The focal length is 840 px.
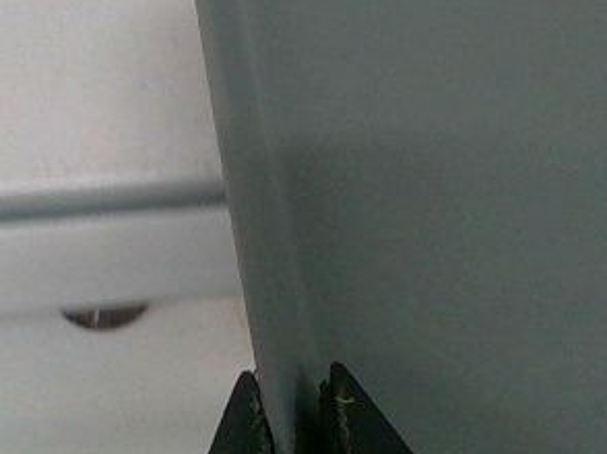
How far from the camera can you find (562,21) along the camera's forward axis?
5.59 inches

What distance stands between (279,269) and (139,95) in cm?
12.2

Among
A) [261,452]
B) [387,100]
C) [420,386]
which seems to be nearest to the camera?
[261,452]

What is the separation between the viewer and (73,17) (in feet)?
0.754

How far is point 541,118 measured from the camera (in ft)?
0.432

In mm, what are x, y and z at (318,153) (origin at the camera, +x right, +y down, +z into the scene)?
(2, -11, 124)

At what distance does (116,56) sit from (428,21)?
0.113m

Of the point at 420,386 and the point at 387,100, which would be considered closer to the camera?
the point at 420,386

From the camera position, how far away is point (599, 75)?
13.8cm

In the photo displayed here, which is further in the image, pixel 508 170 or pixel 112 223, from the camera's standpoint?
pixel 112 223

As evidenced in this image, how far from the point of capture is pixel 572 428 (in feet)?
0.356

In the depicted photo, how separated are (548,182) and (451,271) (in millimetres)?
22

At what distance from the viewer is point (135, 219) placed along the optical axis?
20.4 cm

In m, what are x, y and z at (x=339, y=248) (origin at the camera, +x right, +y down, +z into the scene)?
(0.005, 0.003, 0.117)

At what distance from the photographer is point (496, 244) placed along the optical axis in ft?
0.393

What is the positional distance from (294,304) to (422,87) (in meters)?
0.044

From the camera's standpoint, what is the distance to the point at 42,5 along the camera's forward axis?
23.1 cm

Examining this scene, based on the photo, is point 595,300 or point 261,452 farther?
point 595,300

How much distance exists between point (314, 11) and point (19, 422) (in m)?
0.419

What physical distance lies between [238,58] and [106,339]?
0.409 m

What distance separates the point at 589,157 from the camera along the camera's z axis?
0.129 meters

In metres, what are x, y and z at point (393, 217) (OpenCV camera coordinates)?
(0.012, -0.001, 0.120)

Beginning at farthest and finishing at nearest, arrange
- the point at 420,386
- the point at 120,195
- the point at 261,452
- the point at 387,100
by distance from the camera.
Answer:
the point at 120,195 → the point at 387,100 → the point at 420,386 → the point at 261,452
